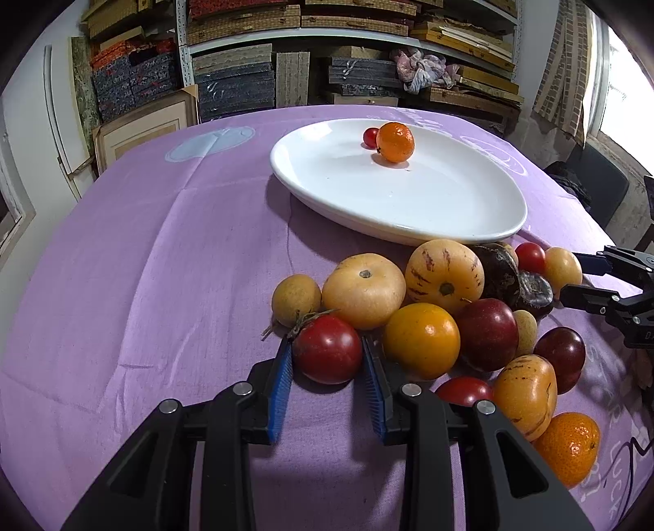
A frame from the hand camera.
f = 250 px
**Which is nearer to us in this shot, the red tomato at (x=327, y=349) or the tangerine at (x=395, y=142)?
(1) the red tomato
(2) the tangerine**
(1)

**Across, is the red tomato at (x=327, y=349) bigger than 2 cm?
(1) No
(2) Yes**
(2)

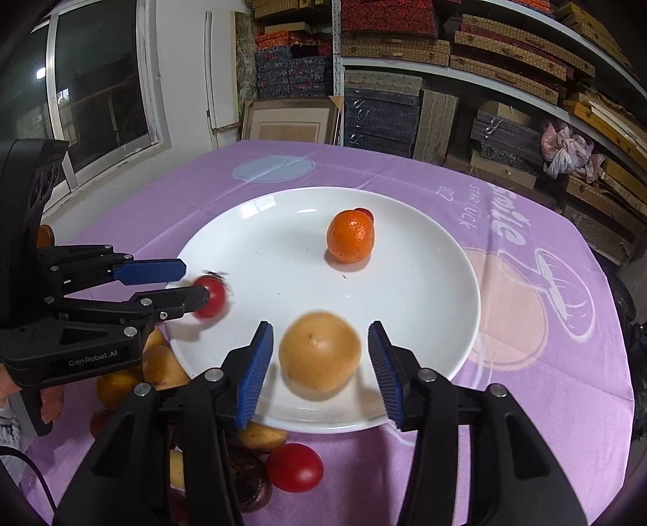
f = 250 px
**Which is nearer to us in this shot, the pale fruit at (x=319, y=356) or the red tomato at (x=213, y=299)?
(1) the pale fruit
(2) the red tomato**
(1)

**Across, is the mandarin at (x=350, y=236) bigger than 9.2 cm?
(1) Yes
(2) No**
(2)

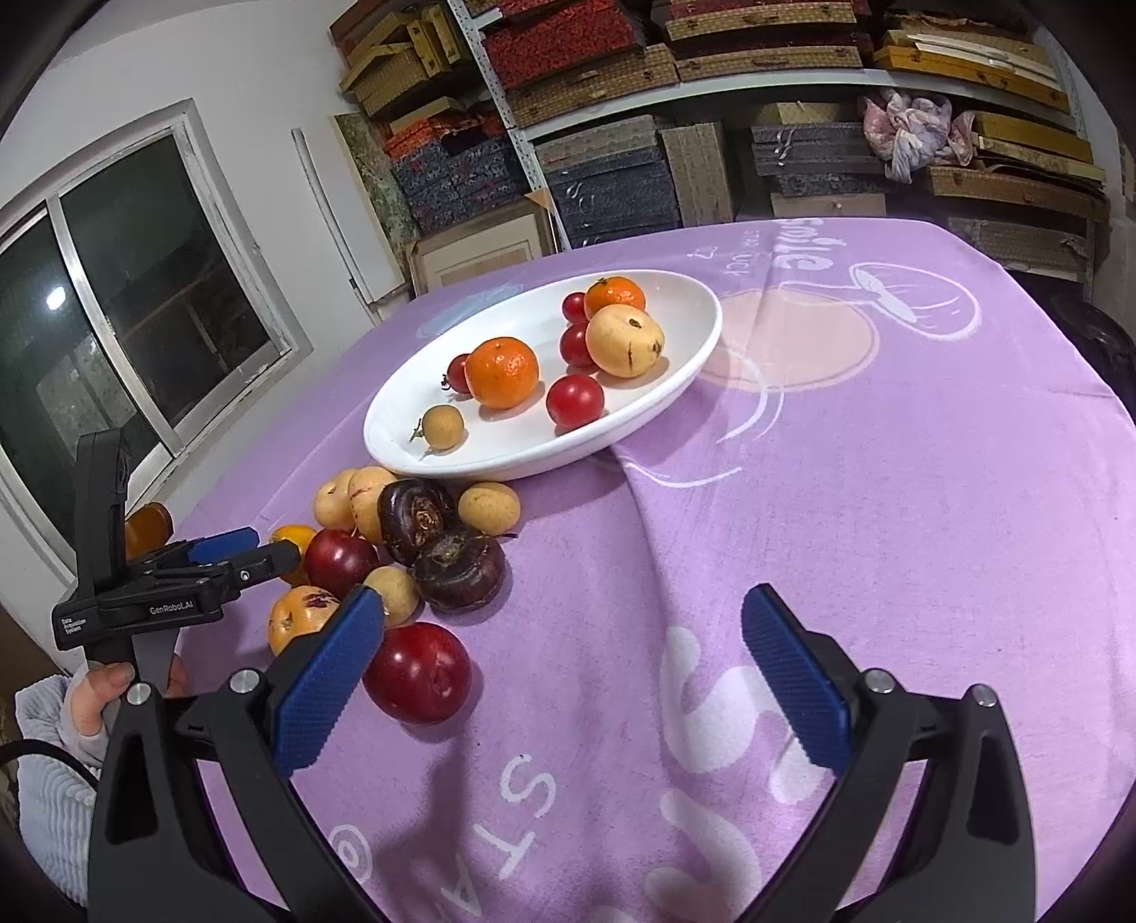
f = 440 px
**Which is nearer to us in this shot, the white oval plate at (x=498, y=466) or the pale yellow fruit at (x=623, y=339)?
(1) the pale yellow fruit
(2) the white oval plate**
(2)

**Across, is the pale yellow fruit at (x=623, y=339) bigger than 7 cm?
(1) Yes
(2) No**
(2)

